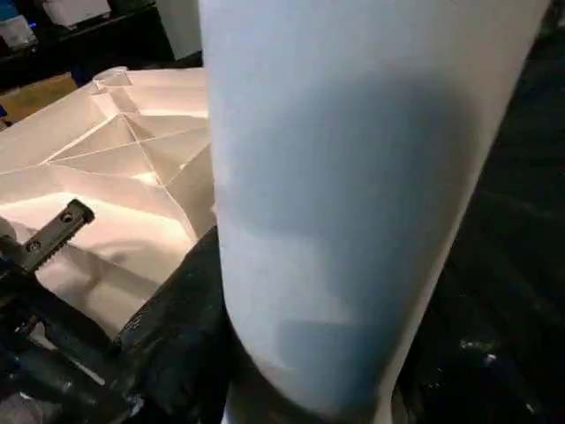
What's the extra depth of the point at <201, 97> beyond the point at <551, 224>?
Roughly 287 mm.
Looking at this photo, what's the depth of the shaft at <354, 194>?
Roughly 48 mm.
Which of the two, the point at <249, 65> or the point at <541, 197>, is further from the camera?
The point at <541, 197>.
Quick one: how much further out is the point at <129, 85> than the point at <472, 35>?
Roughly 462 mm.
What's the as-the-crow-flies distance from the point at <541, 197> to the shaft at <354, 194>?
Roughly 236 mm.
